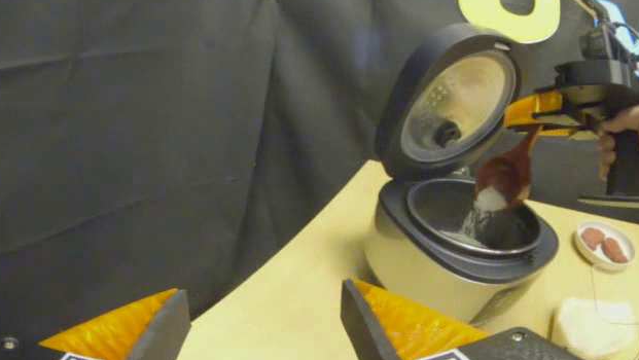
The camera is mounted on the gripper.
Operator: Is pixel [227, 145] in excess of 2 m from the lens? Answer in JSON.
Robot: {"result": false}
Operator: depth check: pixel [147, 0] vs pixel [416, 72], which is farther
Answer in JSON.
Robot: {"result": "pixel [147, 0]"}
Operator: Which would the camera see as farther away: pixel [178, 257] or pixel [488, 59]? Answer in JSON.
Robot: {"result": "pixel [178, 257]"}
Operator: Which one is more in the foreground, pixel [300, 202] or pixel [0, 209]? Answer in JSON.
Robot: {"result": "pixel [0, 209]"}
